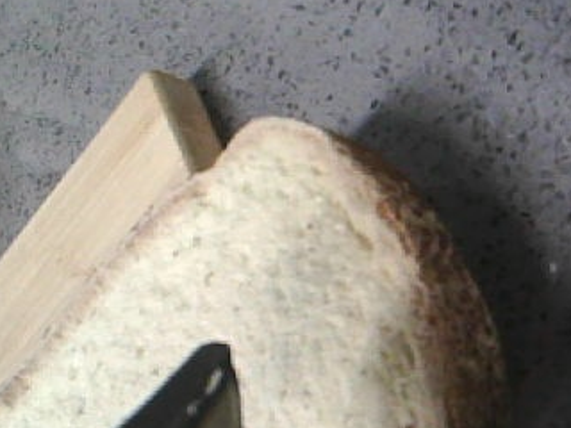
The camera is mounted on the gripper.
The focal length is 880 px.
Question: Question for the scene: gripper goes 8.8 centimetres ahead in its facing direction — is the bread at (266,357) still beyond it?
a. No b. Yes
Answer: a

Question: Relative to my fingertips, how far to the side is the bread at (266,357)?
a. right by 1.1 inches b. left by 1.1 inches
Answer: b

